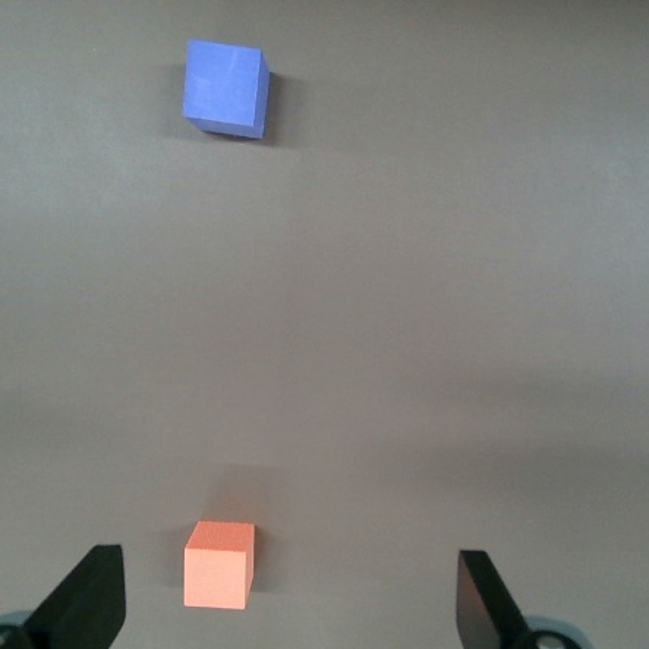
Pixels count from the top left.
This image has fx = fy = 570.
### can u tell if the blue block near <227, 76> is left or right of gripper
left

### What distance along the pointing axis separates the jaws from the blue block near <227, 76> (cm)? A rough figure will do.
33

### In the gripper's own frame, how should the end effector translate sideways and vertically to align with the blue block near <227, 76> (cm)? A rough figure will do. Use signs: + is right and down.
-7, -25

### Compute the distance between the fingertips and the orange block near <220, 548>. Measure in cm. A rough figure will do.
43

